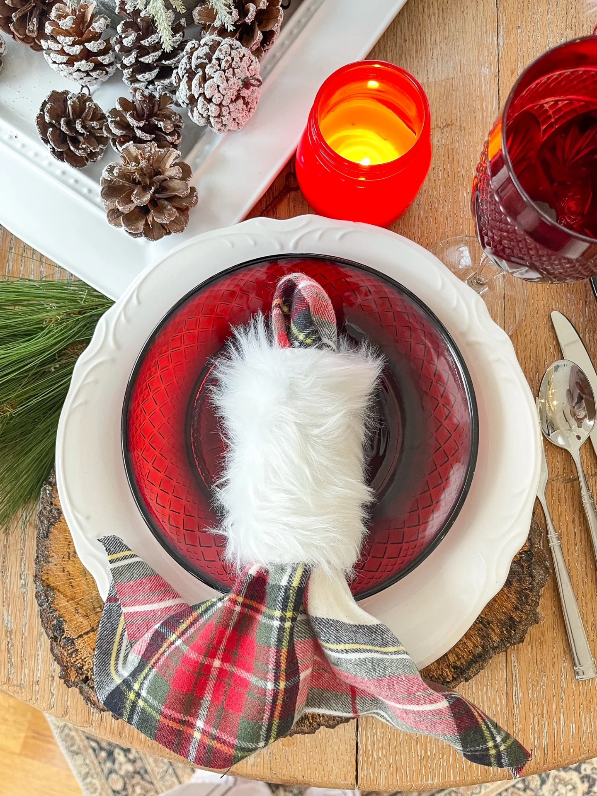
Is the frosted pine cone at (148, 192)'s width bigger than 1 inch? Yes
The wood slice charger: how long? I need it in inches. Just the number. 11.5
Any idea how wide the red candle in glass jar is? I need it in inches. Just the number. 2.9
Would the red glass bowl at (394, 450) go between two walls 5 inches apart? No
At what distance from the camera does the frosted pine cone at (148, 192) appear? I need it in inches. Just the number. 17.6
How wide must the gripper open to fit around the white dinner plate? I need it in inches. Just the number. 10.1
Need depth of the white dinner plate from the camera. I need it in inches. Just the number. 16.7
